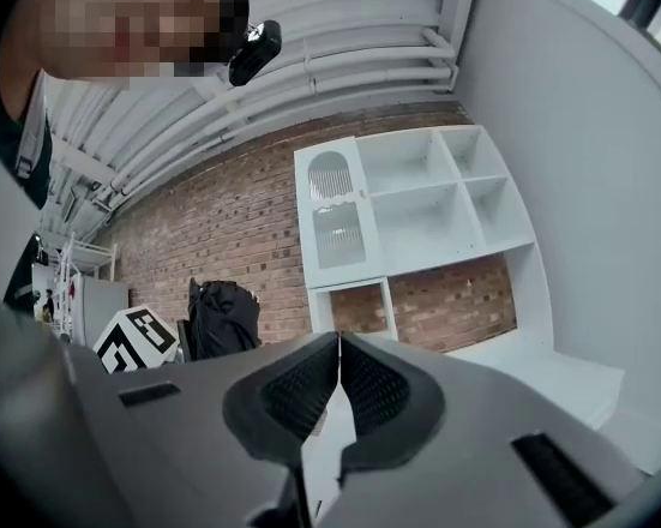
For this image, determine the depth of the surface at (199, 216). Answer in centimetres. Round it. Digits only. 125
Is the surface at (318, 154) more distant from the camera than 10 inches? Yes
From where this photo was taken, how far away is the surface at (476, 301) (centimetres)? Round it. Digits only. 79
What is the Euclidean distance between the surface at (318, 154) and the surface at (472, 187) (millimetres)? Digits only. 726
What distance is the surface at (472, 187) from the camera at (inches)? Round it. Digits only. 25
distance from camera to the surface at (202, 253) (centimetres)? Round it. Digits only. 119
